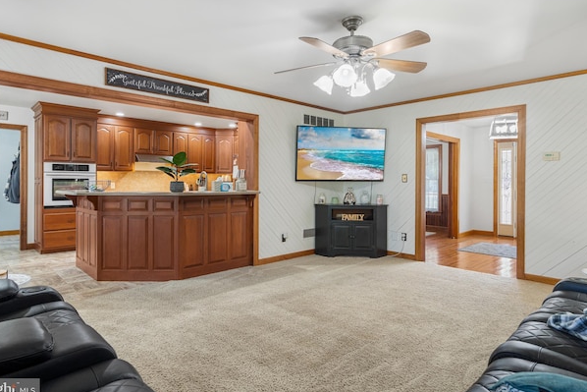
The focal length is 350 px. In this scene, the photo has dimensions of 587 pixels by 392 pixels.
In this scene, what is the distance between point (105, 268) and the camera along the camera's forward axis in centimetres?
423

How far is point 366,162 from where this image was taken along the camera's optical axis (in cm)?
592

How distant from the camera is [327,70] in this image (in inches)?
168

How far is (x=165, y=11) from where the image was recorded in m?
2.78

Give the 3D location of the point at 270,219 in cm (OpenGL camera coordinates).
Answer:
(-36, -37, -546)

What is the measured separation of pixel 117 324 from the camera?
297cm

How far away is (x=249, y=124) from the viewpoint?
5241mm

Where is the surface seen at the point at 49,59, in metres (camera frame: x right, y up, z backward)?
(-2.45, 1.37, -3.45)

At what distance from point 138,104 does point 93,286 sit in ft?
7.21

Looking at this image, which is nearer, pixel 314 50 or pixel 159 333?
pixel 159 333

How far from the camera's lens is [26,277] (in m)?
2.67

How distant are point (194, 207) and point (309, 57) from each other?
231 cm

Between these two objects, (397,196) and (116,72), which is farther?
(397,196)

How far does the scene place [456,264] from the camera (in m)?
5.39

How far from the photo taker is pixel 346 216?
19.6 ft

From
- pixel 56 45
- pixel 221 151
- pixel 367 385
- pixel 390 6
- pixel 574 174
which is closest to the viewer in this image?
pixel 367 385

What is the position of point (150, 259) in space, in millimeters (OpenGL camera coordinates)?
(-1763, -786, -4293)

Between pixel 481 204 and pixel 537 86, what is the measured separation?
4.44m

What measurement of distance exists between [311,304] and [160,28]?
2957 mm

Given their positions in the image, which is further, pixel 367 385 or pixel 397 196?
pixel 397 196

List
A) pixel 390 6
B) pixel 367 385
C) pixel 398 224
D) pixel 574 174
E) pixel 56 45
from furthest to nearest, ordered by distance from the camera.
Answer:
pixel 398 224, pixel 574 174, pixel 56 45, pixel 390 6, pixel 367 385

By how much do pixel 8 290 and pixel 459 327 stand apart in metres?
3.20

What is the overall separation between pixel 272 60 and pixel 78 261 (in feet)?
12.7
